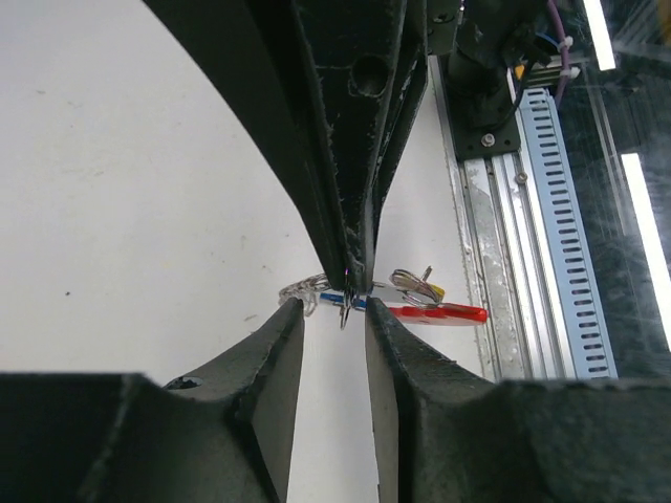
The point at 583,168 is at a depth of 43.6 cm.
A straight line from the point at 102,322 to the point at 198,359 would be 12.4 cm long.
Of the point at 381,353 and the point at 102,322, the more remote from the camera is the point at 102,322.
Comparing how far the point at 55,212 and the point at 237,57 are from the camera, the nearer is the point at 237,57.
